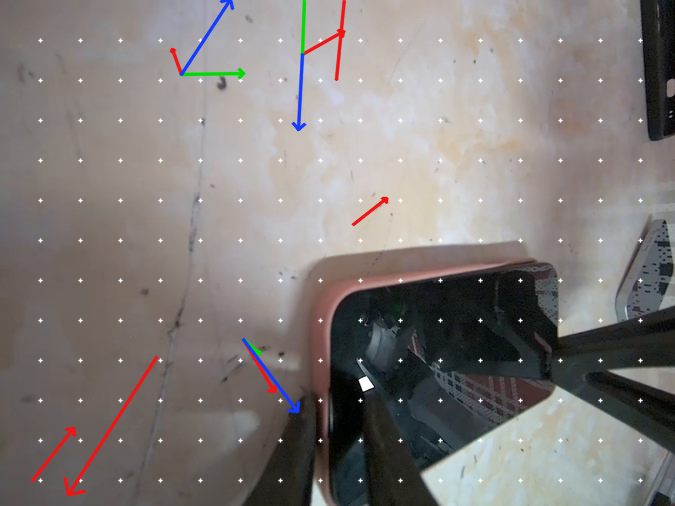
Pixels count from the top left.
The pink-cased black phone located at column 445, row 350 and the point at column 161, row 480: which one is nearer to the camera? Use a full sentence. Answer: The pink-cased black phone located at column 445, row 350 and the point at column 161, row 480 differ in depth, and the closer of them is the point at column 161, row 480.
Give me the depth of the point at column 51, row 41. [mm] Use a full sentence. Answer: The point at column 51, row 41 lies at roughly 64 millimetres from the camera.
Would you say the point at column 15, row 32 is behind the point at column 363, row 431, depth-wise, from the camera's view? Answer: No.
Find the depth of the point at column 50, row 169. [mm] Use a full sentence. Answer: From the lens, the point at column 50, row 169 is about 65 millimetres away.
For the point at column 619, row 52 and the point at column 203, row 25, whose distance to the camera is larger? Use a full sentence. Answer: Out of the point at column 619, row 52 and the point at column 203, row 25, the one further from the camera is the point at column 619, row 52.
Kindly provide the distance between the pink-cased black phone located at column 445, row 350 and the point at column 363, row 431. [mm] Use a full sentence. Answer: The Euclidean distance from the pink-cased black phone located at column 445, row 350 to the point at column 363, row 431 measures 46 millimetres.
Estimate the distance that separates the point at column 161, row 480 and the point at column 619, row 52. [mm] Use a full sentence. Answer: The real-world distance between the point at column 161, row 480 and the point at column 619, row 52 is approximately 430 millimetres.
